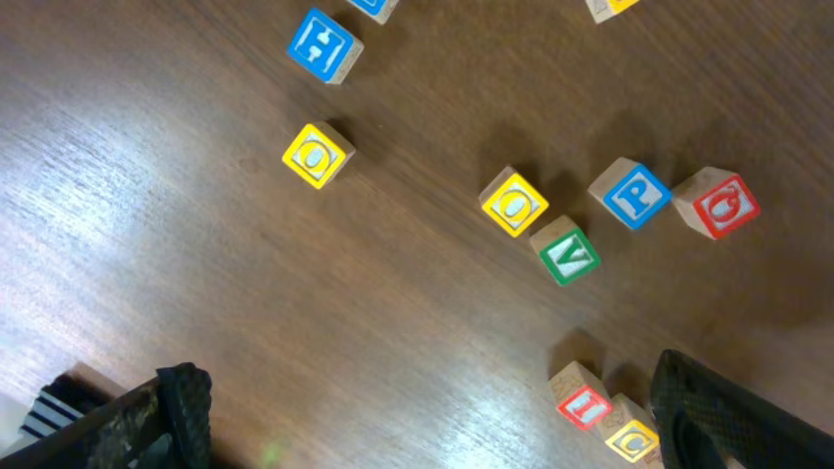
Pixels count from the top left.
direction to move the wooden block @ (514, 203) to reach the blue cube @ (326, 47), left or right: left
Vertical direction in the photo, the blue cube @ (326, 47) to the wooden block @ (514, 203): down.
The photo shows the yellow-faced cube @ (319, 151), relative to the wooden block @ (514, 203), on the left.
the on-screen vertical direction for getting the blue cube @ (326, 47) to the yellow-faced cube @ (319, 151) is down
